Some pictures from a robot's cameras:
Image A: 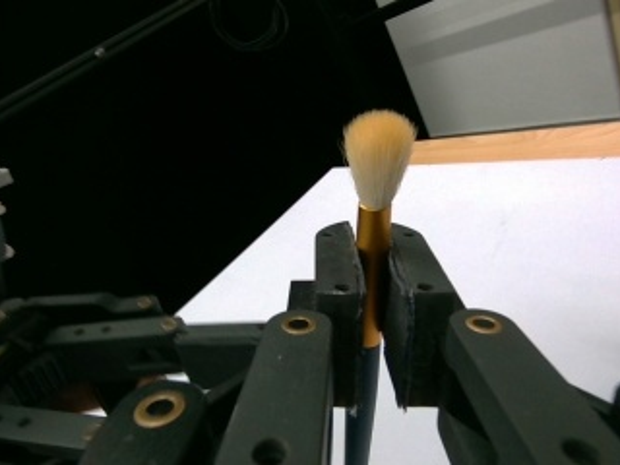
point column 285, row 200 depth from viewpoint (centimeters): 160.8
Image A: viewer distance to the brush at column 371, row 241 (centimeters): 9.1
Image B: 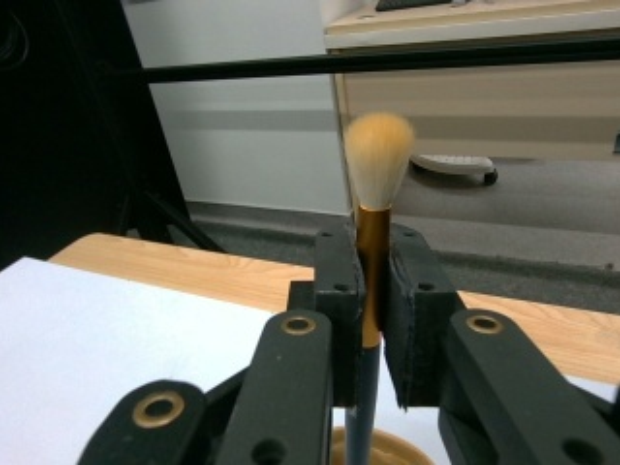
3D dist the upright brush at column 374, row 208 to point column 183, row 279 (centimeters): 46.4
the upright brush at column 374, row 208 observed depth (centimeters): 8.9
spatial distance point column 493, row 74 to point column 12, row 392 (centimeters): 126.3
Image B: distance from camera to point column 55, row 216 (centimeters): 145.5
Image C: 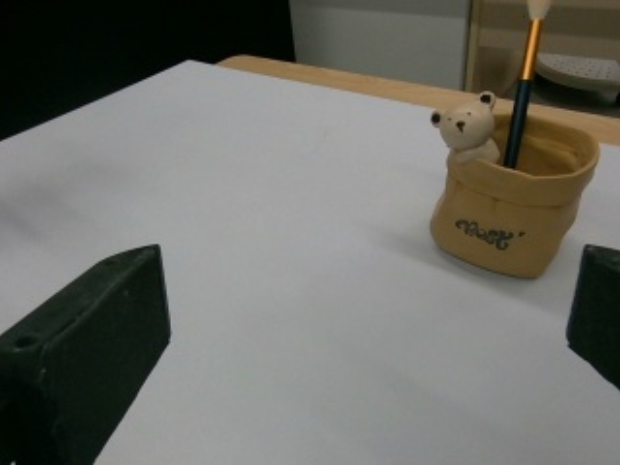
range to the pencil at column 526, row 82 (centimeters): 22.2
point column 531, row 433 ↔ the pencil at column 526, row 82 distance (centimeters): 17.7
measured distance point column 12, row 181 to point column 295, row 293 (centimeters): 35.0
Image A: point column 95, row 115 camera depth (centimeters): 120.8
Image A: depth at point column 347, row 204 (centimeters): 56.2
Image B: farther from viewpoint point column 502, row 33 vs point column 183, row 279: point column 502, row 33
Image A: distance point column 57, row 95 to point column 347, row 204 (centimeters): 98.5
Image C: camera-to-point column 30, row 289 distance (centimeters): 30.9
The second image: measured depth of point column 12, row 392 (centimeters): 38.4
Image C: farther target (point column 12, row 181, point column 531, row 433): point column 12, row 181
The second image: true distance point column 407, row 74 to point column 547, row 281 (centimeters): 77.4
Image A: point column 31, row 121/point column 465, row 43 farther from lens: point column 465, row 43
